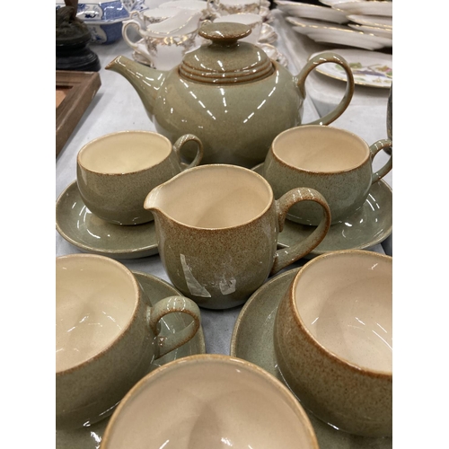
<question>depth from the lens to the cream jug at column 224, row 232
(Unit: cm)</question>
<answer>49.1</answer>
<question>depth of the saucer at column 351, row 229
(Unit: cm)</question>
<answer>60.6</answer>
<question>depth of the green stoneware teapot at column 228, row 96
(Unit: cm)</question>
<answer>62.6</answer>
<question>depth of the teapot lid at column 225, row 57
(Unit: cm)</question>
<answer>63.8</answer>
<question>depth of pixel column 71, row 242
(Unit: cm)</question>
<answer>58.8</answer>
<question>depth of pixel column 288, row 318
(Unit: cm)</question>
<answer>45.8</answer>
